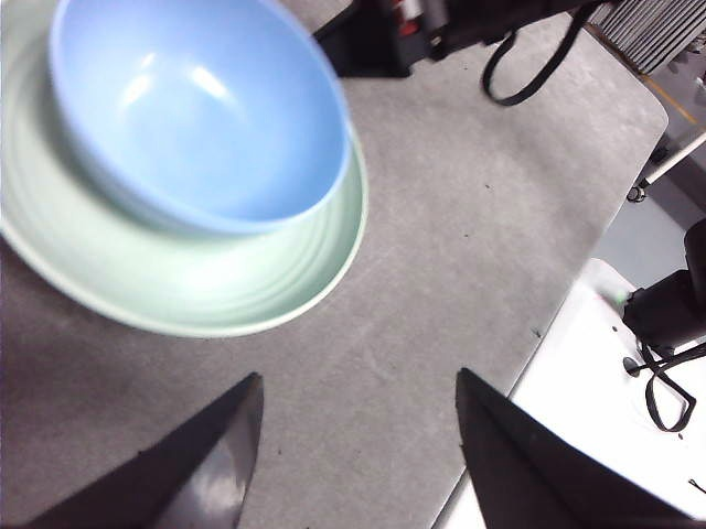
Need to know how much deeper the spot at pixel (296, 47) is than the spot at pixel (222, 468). 0.207 metres
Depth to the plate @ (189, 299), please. 0.281 metres
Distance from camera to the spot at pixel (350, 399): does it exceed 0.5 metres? no
